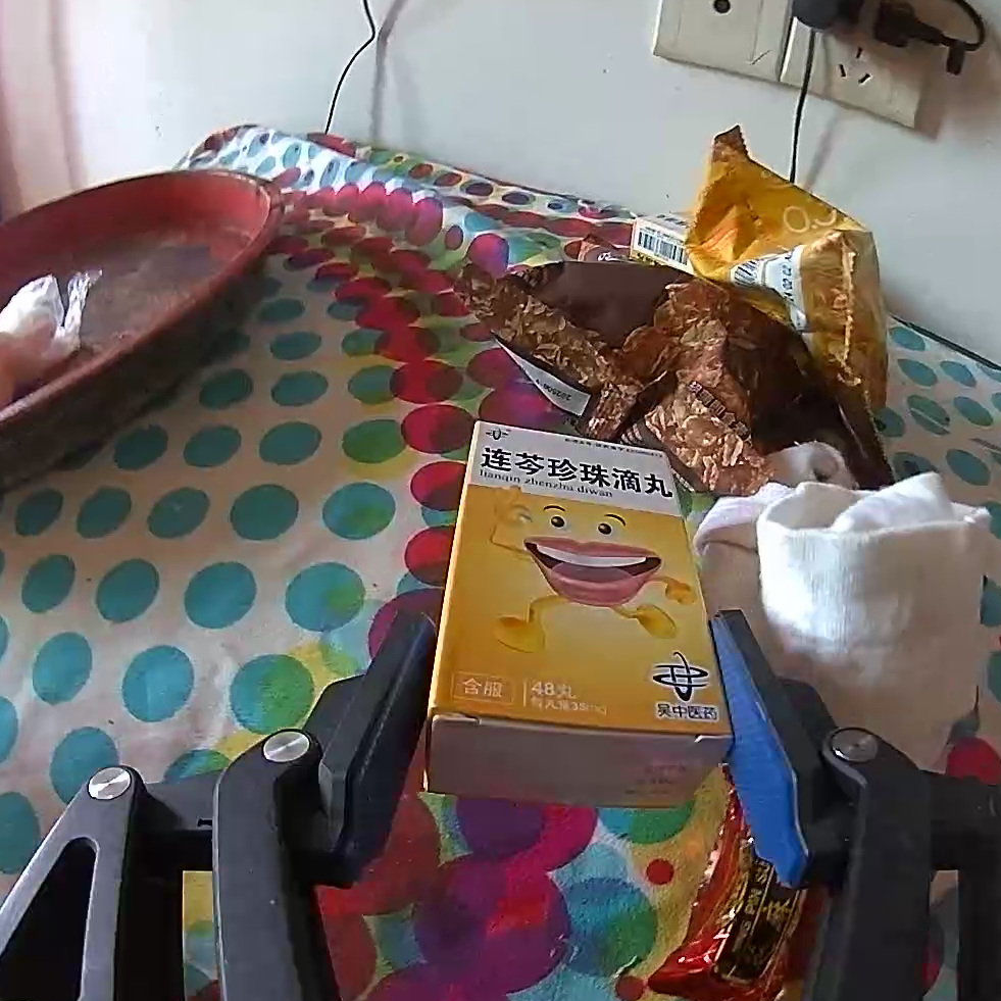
From where the picture was taken, the yellow medicine box is about 97 mm away.
From where the picture was taken, the white cloth at (x=857, y=589) is about 106 mm away.
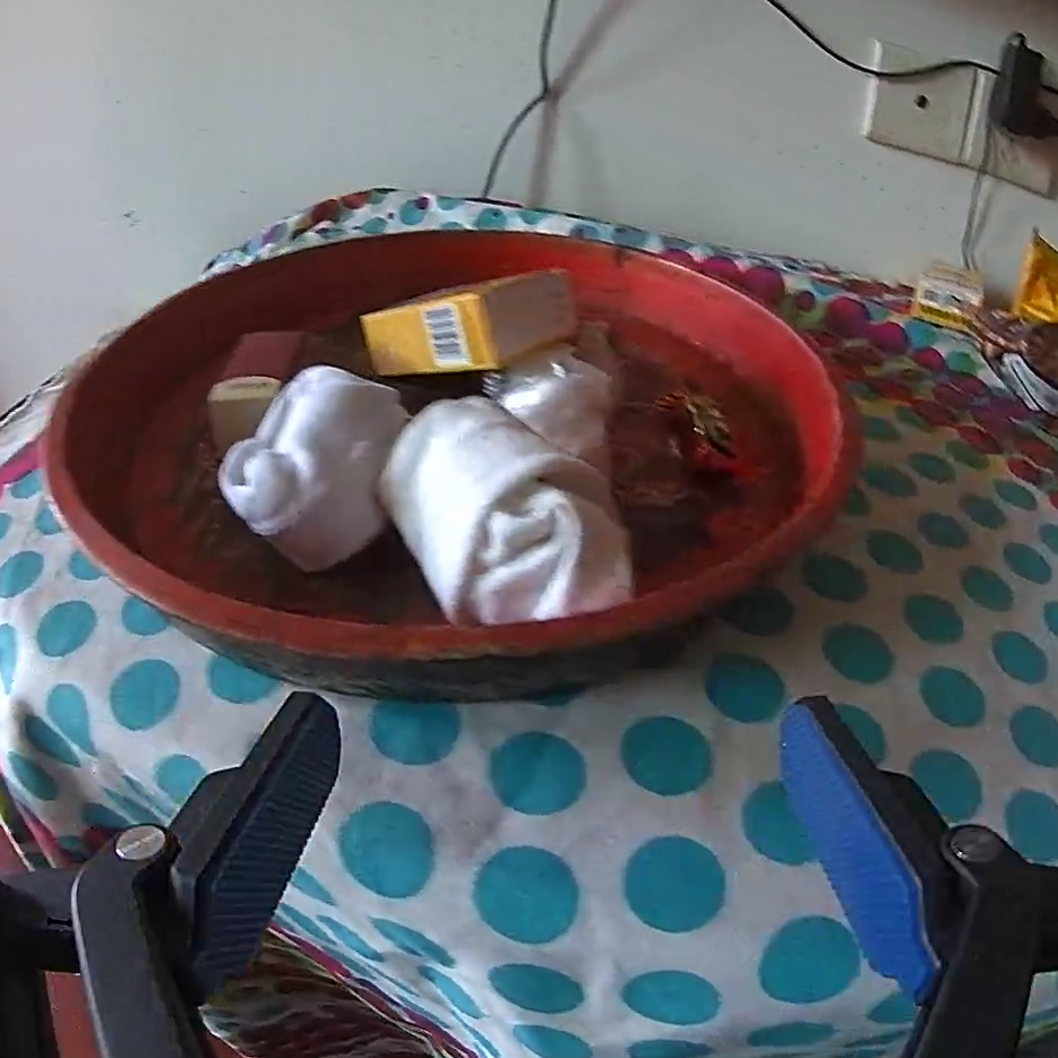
From where the picture was taken, the polka-dot cloth at (x=584, y=888) is about 140 mm away.
From where the picture was taken, the box at (x=471, y=327) is about 258 mm away.
